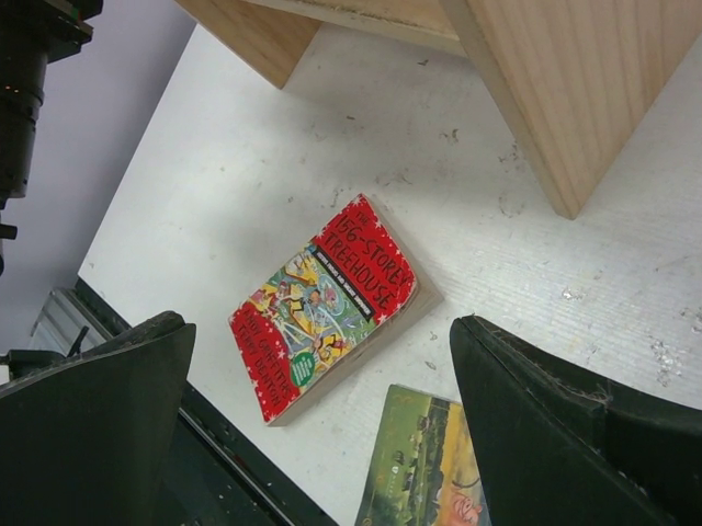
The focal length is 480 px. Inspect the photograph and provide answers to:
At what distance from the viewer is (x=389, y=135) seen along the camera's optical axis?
1.582ft

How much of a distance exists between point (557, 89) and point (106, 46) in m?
0.692

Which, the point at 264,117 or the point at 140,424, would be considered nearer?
the point at 140,424

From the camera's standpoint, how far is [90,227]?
0.772 m

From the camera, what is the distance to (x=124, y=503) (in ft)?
0.325

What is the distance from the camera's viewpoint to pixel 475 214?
0.411 meters

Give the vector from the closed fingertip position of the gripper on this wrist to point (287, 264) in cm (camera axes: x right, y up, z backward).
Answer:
(-5.5, 1.6, -33.4)

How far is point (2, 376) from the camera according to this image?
459 millimetres

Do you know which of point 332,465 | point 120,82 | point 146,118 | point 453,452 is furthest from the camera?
point 146,118

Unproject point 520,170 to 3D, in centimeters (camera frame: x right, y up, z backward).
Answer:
(14.0, 7.7, -40.0)

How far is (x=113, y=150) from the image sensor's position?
75.5 centimetres

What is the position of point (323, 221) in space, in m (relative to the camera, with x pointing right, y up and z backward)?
(-0.030, 0.043, -0.499)

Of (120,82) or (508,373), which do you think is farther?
(120,82)

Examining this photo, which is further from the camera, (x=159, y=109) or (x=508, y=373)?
(x=159, y=109)

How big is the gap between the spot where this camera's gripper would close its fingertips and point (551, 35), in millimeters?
174

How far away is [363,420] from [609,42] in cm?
32.5

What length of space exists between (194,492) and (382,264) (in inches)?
12.51

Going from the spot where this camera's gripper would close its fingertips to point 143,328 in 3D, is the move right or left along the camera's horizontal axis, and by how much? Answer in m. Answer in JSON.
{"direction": "left", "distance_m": 0.044}

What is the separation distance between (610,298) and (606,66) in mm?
156

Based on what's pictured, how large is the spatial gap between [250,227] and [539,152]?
0.360m

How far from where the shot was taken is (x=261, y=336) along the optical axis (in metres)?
0.473

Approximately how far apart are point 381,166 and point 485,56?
0.277m

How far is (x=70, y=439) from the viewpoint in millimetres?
78

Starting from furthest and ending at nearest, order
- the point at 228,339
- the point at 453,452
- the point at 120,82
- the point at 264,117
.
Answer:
the point at 120,82
the point at 264,117
the point at 228,339
the point at 453,452

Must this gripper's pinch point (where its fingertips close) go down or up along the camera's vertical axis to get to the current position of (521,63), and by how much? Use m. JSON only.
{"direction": "up", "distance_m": 0.107}

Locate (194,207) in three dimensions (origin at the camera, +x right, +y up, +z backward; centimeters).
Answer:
(-20.9, 7.4, -62.5)

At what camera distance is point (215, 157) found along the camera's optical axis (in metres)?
0.628
